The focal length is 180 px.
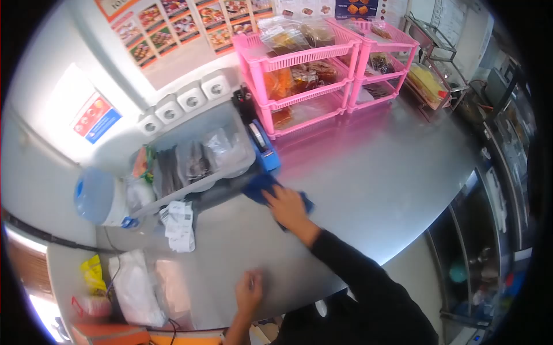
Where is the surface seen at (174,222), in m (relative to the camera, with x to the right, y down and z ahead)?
(-0.319, 0.155, 0.511)

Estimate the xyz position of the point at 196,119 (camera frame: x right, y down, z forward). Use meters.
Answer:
(-0.300, -0.228, 0.650)

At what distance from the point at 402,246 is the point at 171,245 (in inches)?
31.27

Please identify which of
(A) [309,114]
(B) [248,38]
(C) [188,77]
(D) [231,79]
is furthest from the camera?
(A) [309,114]

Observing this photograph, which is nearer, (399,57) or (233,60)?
(233,60)

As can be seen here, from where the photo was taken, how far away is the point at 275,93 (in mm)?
461

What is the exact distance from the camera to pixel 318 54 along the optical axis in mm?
349

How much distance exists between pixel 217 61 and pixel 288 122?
33.0 cm

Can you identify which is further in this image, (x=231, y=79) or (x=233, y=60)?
(x=231, y=79)

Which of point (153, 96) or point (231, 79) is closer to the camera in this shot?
point (153, 96)

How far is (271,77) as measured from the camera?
45.3cm

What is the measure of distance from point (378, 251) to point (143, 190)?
2.874 feet

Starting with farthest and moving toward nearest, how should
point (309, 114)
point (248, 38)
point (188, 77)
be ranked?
point (309, 114) > point (188, 77) > point (248, 38)

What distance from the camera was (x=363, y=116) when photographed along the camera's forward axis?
650mm

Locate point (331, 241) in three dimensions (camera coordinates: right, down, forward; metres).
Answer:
(0.151, 0.162, 0.400)

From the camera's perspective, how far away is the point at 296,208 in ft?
1.515

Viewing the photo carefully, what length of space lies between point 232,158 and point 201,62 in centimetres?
32.2

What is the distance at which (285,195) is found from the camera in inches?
18.85

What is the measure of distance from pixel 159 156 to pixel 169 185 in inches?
5.85

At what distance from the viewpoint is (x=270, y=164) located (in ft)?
1.808

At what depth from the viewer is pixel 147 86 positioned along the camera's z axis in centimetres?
38.6

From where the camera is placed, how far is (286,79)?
1.446ft

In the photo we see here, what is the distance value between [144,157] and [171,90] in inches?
10.36
